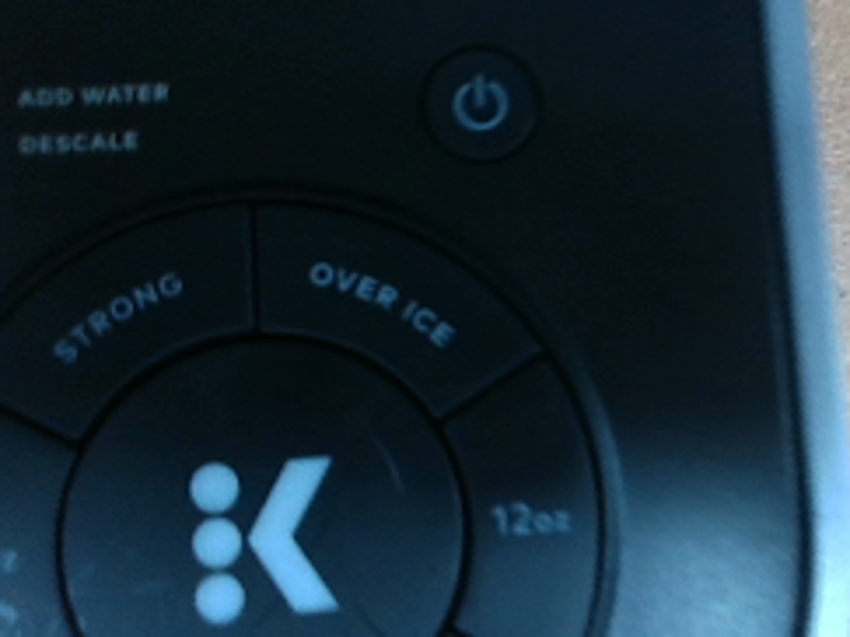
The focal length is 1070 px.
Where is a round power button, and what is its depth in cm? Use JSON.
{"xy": [480, 99], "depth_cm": 11.2}
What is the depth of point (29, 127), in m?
0.108
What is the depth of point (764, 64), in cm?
11.5
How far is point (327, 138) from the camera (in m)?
0.110
